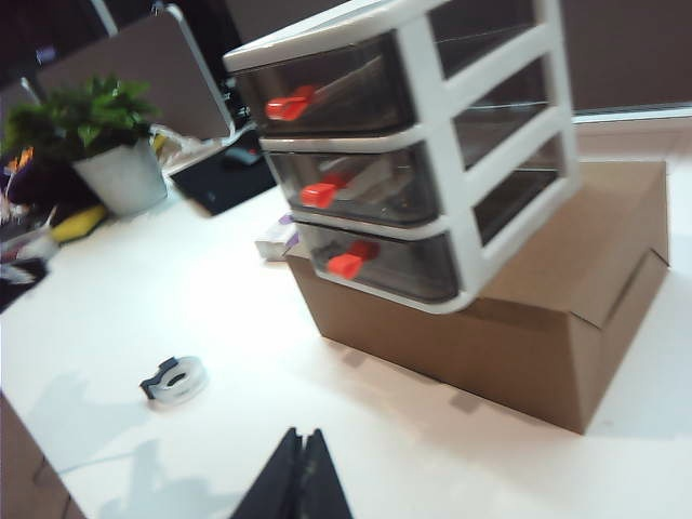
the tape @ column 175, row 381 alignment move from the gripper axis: 163 mm to the left / 261 mm down
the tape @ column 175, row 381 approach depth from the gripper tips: 271 mm
